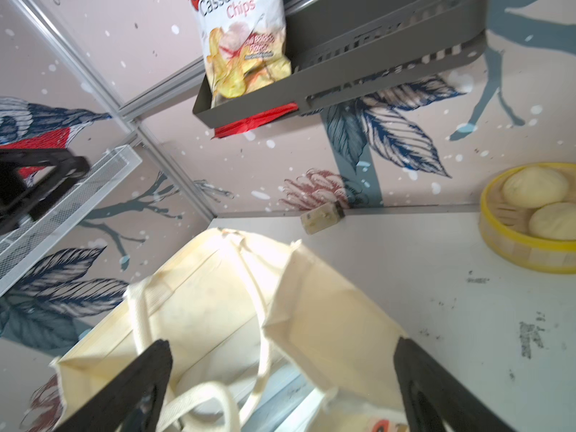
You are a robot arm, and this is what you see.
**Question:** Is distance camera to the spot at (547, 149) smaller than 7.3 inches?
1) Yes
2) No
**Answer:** 2

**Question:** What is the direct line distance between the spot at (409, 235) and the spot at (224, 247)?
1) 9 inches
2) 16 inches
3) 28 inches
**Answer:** 2

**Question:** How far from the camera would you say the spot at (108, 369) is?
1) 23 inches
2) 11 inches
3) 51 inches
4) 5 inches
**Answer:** 2

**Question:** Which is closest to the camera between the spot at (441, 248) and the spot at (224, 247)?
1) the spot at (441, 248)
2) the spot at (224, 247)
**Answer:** 2

